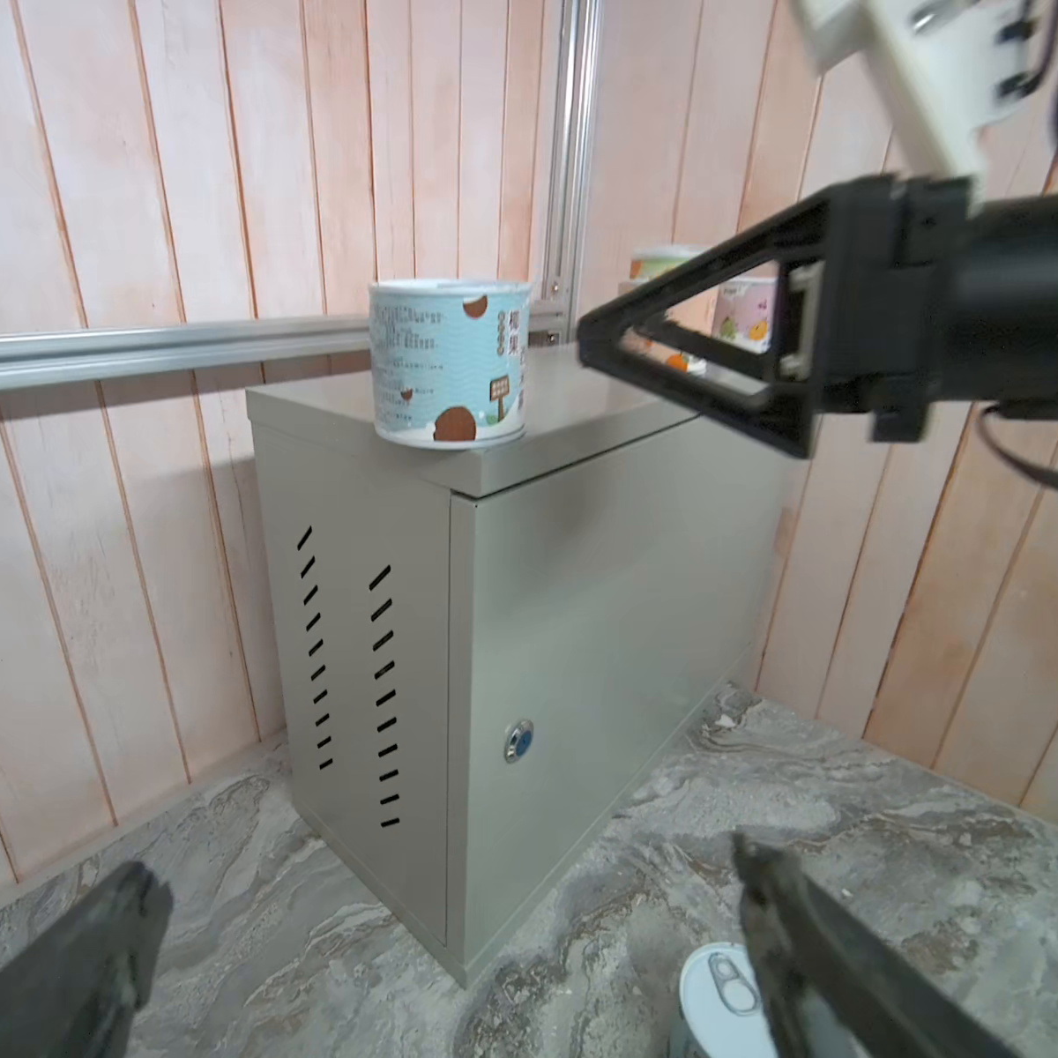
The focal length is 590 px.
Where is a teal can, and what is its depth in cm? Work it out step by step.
Pixel: (449, 328)
Edge pixels: (371, 364), (525, 364)
Size in pixels = 525 - 371 = 154 px
Physical size ~ 6.9 cm
Distance from the camera = focal length * physical size / size in pixels = 590 * 6.9 / 154 = 26.4 cm
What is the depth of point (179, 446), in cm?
51.5
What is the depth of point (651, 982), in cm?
40.8
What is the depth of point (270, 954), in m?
0.424
